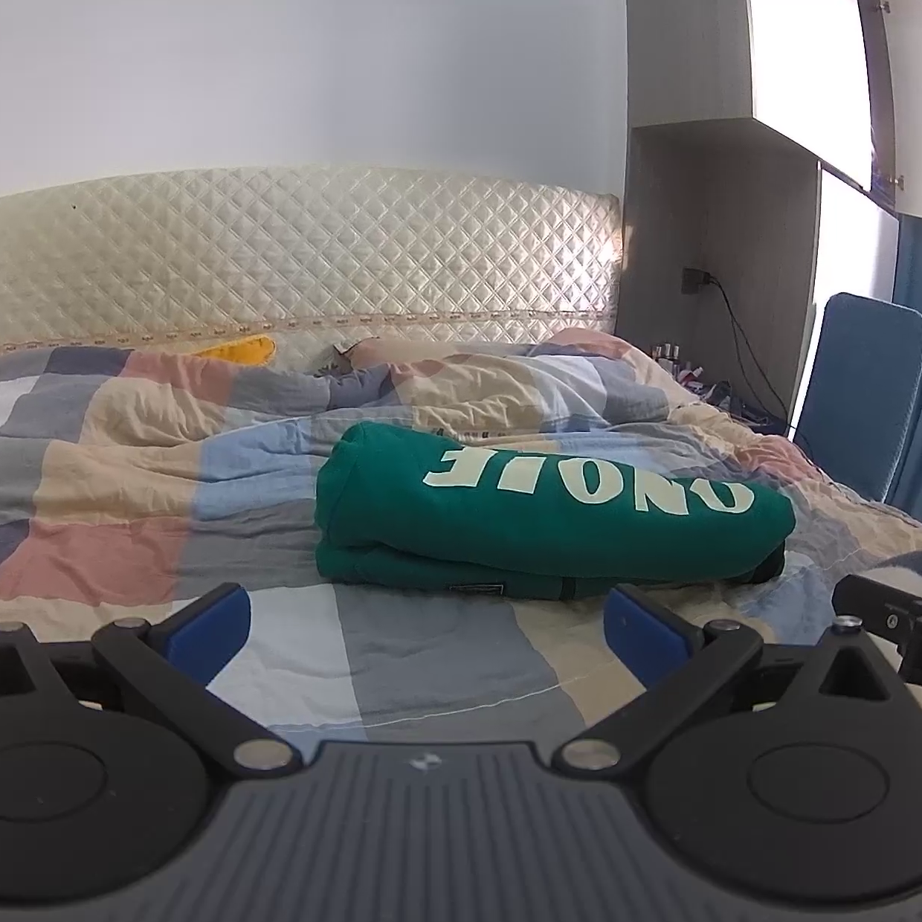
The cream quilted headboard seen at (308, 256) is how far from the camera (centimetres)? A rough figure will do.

115 centimetres

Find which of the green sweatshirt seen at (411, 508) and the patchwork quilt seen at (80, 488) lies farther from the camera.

the patchwork quilt

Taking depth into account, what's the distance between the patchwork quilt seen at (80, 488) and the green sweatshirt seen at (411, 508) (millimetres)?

462 millimetres

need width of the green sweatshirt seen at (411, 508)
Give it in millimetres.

144 millimetres

